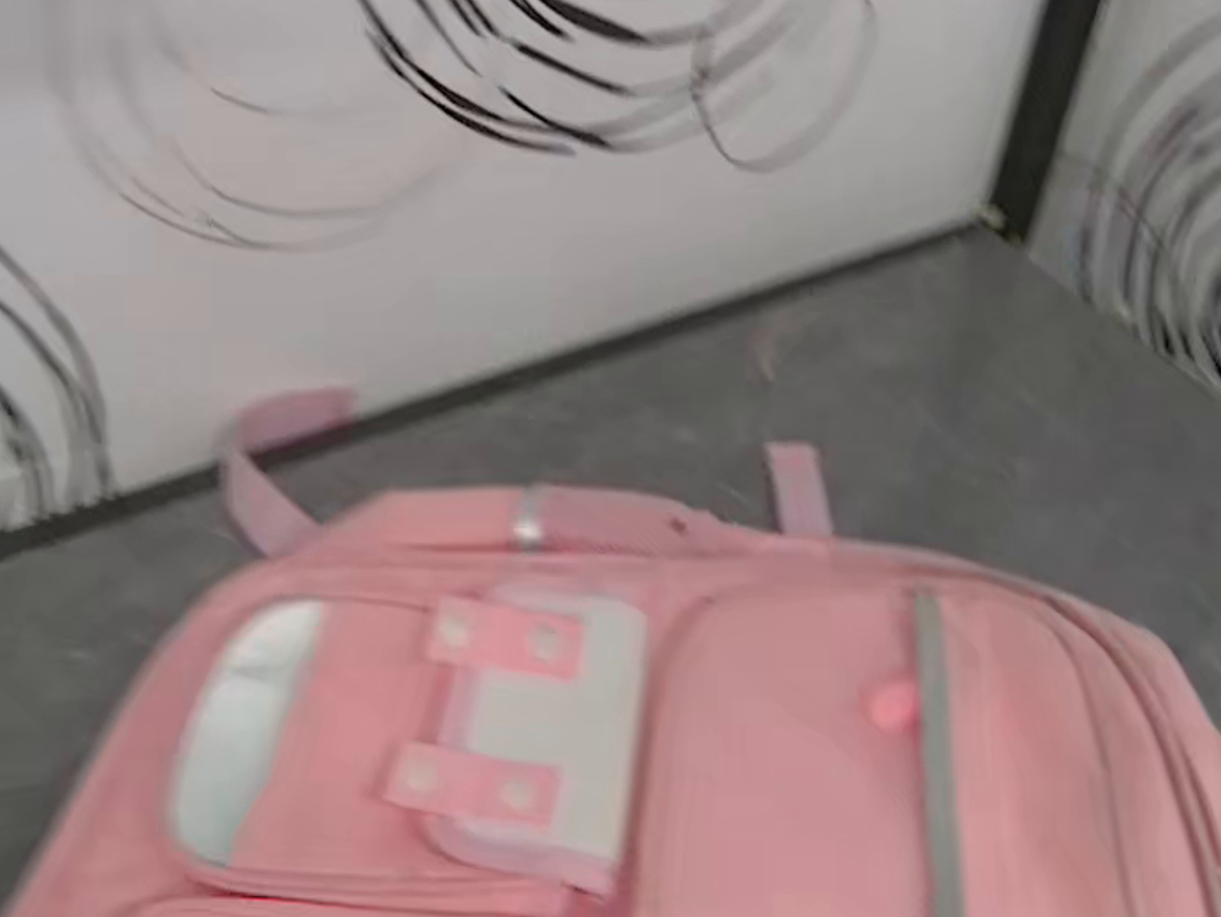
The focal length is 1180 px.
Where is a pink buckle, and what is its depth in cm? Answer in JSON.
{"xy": [525, 641], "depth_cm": 42.8}
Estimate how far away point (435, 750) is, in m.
0.400
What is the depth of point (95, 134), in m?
0.507
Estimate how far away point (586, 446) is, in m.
0.631
